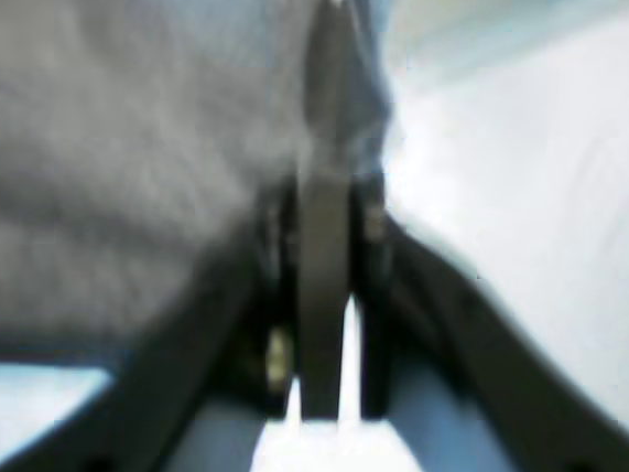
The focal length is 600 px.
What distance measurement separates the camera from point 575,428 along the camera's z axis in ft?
0.197

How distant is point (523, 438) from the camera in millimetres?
59

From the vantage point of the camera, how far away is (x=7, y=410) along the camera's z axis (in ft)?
0.893

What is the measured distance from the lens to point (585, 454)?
5.7cm
